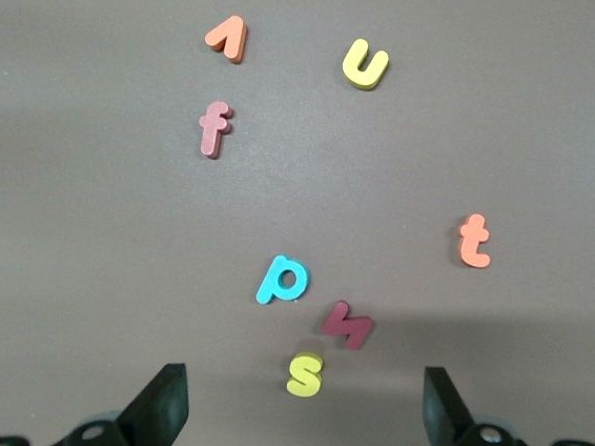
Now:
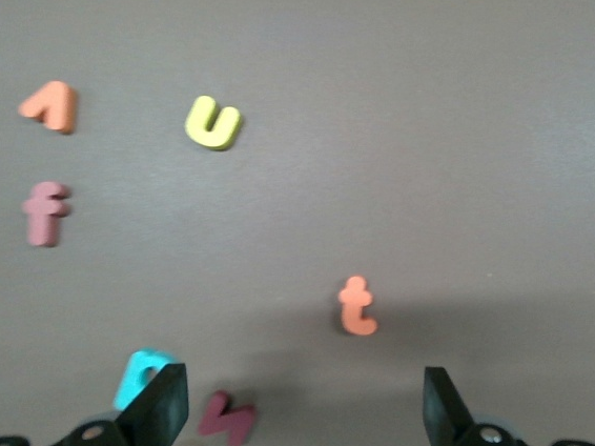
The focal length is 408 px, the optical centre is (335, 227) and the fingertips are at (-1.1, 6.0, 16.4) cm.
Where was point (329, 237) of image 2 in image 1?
[456, 177]
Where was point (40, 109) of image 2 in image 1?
[220, 40]
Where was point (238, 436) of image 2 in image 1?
[354, 340]
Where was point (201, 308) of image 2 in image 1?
[335, 226]
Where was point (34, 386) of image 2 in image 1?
[190, 277]
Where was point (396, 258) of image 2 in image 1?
[515, 203]
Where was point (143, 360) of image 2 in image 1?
[283, 263]
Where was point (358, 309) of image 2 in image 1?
[475, 243]
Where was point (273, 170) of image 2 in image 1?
[411, 112]
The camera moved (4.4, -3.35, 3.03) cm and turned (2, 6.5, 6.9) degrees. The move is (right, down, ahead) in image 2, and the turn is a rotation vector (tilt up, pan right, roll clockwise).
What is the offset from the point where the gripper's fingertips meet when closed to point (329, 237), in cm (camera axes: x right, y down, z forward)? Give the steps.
Same point in image 1: (456, 177)
Lens distortion: small
With the camera's turn undone = (456, 177) rotated by (-2, -6.5, -6.9) degrees = (401, 181)
Disparity in x = 401 − 329 = 72 px
Pixels from centre = 401 − 335 = 66 px
Depth = (focal length × move right − pixels from centre × move ahead) / disparity = (408 × 4.4 − 66 × 3.03) / 72 = (1795.2 − 199.98) / 72 = 1595.22 / 72 = 22.2 cm
Right of the camera = (x − centre x) × depth / focal length = (329 − 335) × 22.2 / 408 = -0.3 cm
Down from the camera = (y − centre y) × depth / focal length = (237 − 227) × 22.2 / 408 = 0.5 cm
Offset = (right, down, depth) − fingertips = (-0.3, 0.5, 22.2) − (-1.1, 6.0, 16.4) = (0.8, -5.5, 5.8) cm
Between the fingers? no
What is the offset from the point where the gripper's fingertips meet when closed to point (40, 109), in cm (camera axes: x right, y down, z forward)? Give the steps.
Same point in image 1: (220, 40)
Lens distortion: small
With the camera's turn undone = (220, 40) rotated by (-2, -6.5, -6.9) degrees = (149, 68)
Disparity in x = 149 − 40 = 109 px
Pixels from centre = 149 − 335 = -186 px
Depth = (focal length × move right − pixels from centre × move ahead) / disparity = (408 × 4.4 − (-186) × 3.03) / 109 = (1795.2 − (-563.58)) / 109 = 2358.78 / 109 = 21.6 cm
Right of the camera ≈ -15.8 cm
Down from the camera ≈ -6.4 cm
Offset = (right, down, depth) − fingertips = (-15.8, -6.4, 21.6) − (-1.1, 6.0, 16.4) = (-14.7, -12.4, 5.2) cm
Between the fingers? no
